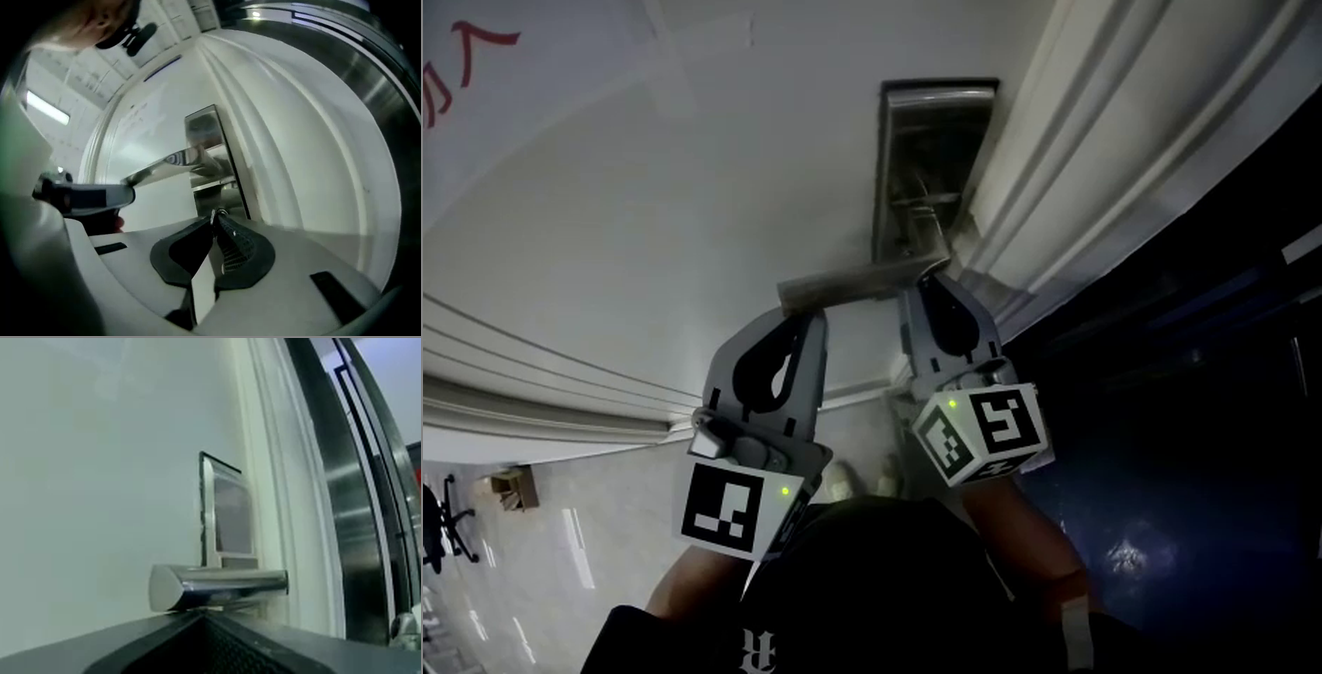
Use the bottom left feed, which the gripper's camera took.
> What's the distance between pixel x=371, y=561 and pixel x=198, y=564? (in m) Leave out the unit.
0.478
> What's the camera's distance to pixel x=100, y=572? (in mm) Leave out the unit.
132
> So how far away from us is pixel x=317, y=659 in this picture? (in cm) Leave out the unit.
6.4
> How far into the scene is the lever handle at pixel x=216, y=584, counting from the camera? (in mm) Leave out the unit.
110
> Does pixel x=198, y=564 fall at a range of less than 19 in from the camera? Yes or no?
Yes.
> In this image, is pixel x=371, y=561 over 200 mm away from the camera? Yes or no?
Yes.
